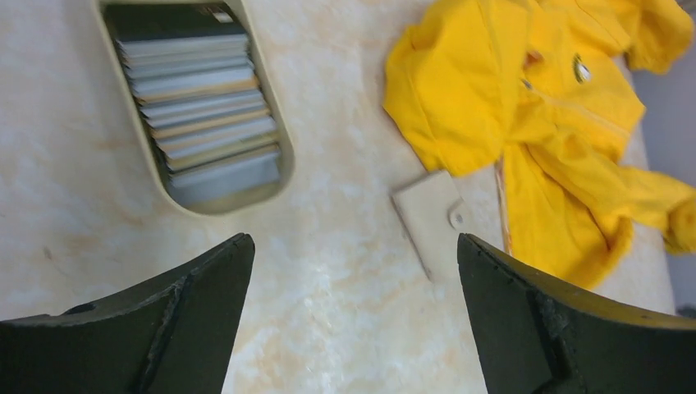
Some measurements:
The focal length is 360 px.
- Determine if the yellow jacket is positioned left of the end effector. Reply YES or NO.
- NO.
- How far forward along the tool axis does the yellow jacket sit relative to the gripper's fingertips? Roughly is fine.
- Roughly 26 cm.
